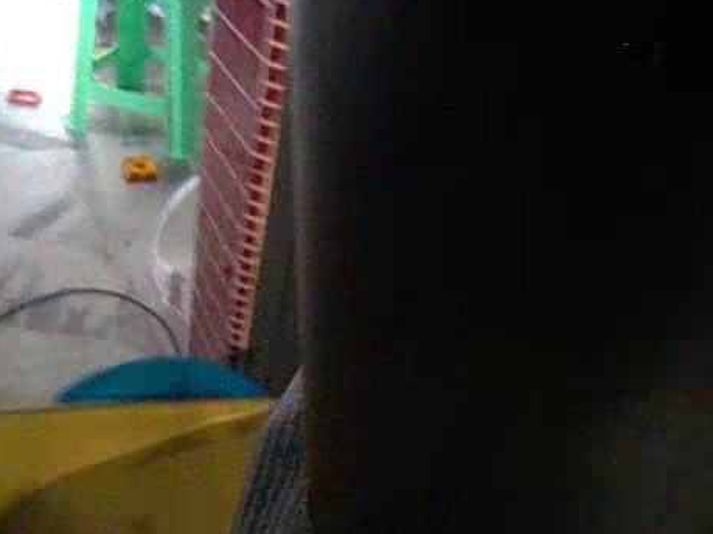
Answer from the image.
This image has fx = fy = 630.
What's the distance to point (679, 457) from the camera position, in cm? -> I'd say 7 cm.
how much deeper in the frame is point (19, 197) than point (519, 486)
[cm] -> Looks like 116 cm.
what depth is point (555, 292) at
[cm] -> Looks like 5 cm.
nearer the camera? point (236, 353) or point (176, 280) -> Point (236, 353) is nearer the lens.
Give an estimate of the distance between point (679, 457) and point (176, 280). [cm] -> That's roughly 103 cm.
